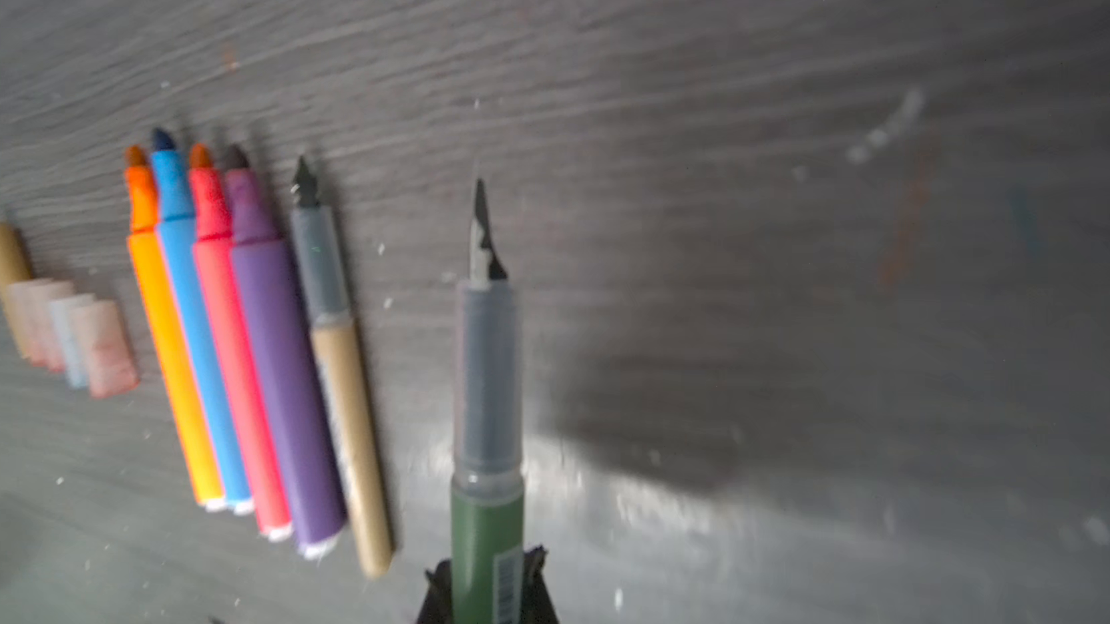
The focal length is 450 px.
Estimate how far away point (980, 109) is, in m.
0.069
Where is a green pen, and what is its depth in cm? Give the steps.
Position in the image: (475, 614)
Endpoints: (454, 451), (521, 451)
Span in pixels = 521 - 454 = 67 px
True span ≈ 1.1 cm
Distance from the camera = focal length × true span / span in pixels = 450 × 1.1 / 67 = 7.4 cm
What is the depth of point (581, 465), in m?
0.114
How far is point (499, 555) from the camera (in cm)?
7.0
